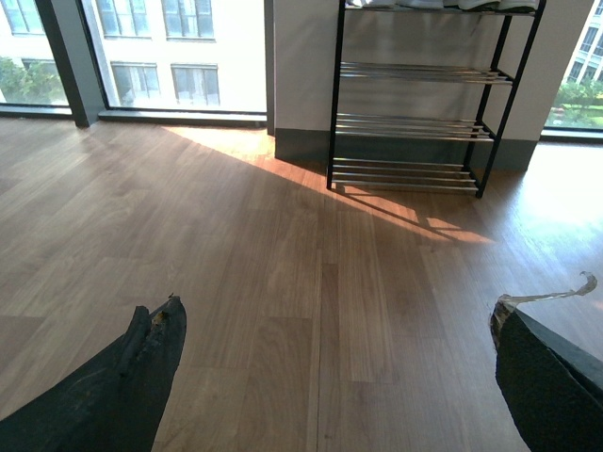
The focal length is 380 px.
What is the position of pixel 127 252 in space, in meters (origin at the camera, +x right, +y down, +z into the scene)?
(-0.433, 0.053, 0.935)

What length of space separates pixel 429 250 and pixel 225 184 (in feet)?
2.263

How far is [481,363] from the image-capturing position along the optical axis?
678 millimetres

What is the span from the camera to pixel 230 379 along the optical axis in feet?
2.127

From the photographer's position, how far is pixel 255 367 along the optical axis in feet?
2.195

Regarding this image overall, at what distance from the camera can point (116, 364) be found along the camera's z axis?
0.237ft

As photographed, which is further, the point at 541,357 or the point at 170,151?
the point at 170,151

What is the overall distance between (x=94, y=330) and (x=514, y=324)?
2.623 feet

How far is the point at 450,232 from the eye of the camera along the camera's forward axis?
1030 millimetres

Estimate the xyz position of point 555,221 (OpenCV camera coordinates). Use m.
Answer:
(0.736, -0.028, 1.079)

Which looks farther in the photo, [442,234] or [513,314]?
[442,234]

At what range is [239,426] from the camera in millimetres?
583

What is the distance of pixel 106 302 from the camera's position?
0.788 m

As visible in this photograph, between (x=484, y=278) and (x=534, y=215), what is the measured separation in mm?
402

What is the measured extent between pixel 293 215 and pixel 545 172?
97.6cm

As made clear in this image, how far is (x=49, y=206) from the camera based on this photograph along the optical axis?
112.2 cm
